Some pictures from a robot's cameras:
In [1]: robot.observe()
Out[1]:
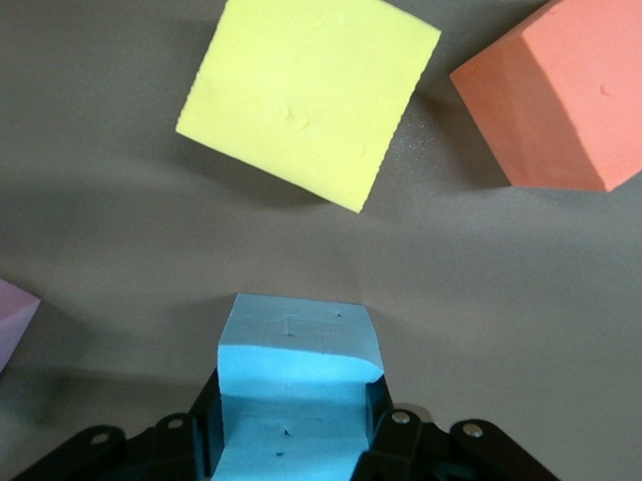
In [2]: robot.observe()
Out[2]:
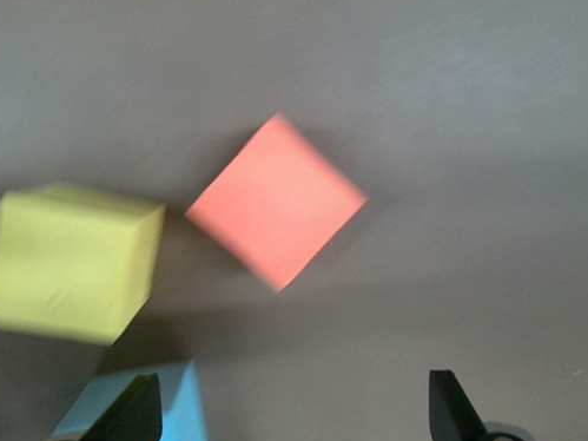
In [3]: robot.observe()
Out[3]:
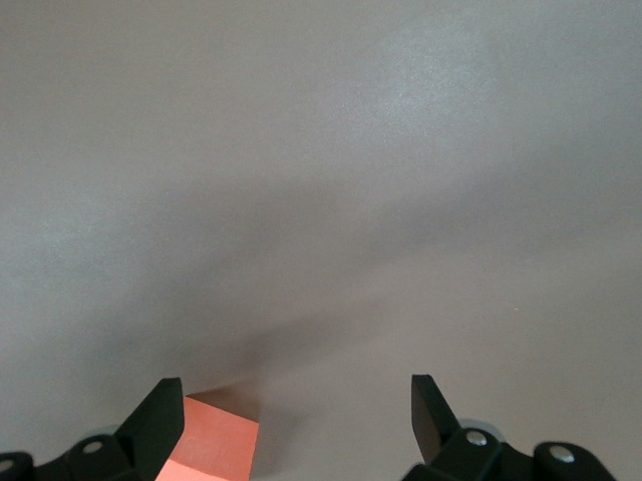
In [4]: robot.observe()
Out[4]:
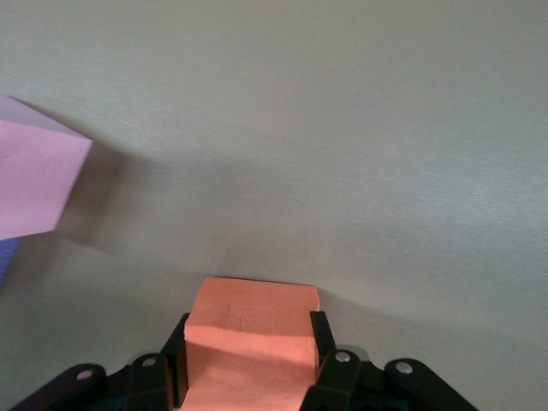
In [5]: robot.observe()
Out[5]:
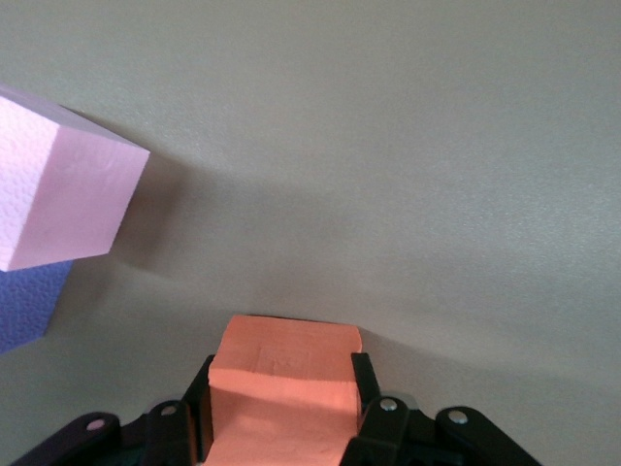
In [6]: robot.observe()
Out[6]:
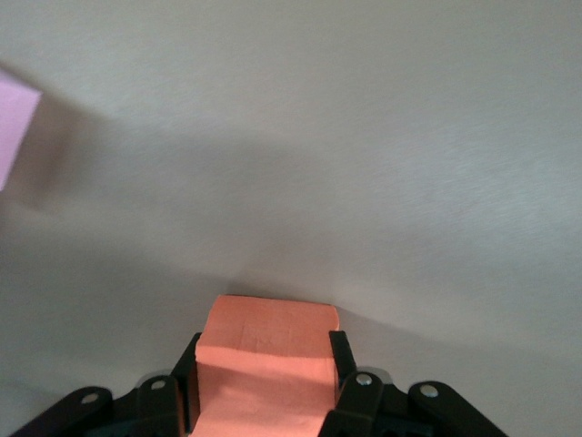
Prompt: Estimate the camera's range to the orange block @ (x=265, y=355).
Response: Looks like 5.3 inches.

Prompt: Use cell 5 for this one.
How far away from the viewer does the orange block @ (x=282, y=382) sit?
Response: Maybe 5.3 inches.

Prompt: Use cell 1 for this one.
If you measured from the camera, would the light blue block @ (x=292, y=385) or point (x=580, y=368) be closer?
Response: The light blue block @ (x=292, y=385) sits closer.

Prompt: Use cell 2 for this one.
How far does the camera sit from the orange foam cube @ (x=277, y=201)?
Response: Approximately 8.8 inches.

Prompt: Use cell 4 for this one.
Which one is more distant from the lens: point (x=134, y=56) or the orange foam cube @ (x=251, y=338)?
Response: That would be point (x=134, y=56).

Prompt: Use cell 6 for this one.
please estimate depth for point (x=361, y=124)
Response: 6.8 inches, roughly.

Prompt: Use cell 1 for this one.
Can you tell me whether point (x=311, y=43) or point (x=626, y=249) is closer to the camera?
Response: Point (x=311, y=43) is the nearer one.

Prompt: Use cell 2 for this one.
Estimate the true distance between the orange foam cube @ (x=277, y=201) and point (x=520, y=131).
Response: About 6.8 inches apart.

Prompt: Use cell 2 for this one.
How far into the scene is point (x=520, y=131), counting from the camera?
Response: It's 11.2 inches away.

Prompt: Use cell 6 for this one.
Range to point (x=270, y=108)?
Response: Approximately 6.9 inches.

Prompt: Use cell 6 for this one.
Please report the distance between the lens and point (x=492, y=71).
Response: Somewhere near 6.5 inches.

